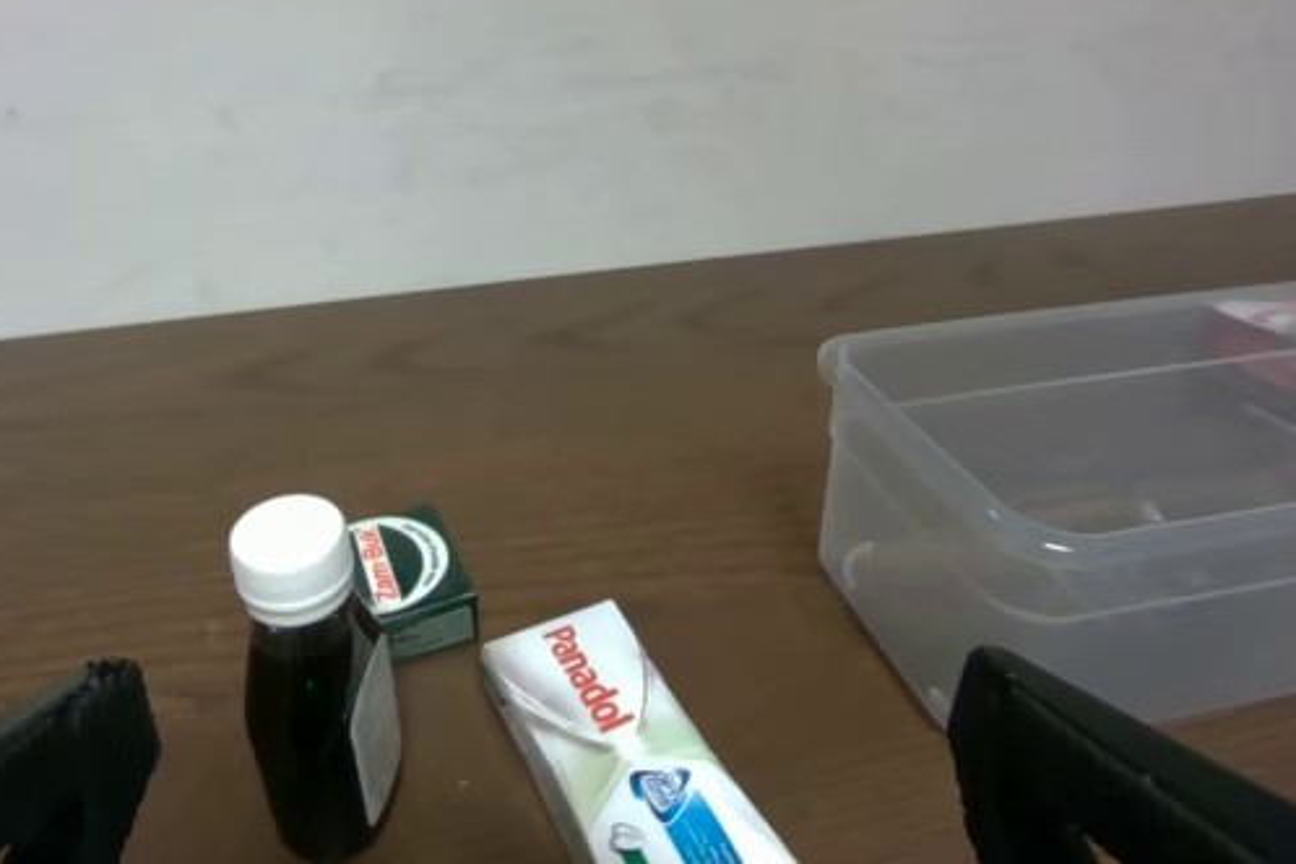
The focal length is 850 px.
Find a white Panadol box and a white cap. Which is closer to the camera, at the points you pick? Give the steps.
White Panadol box: at (620, 735), depth ≈ 25.2 cm
White cap: at (292, 558), depth ≈ 20.4 cm
Compare the depths: 20.4 < 25.2
Closer: white cap
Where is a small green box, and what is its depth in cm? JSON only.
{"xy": [415, 576], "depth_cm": 32.0}
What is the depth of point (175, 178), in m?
0.545
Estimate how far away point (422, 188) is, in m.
0.584
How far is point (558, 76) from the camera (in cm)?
56.8
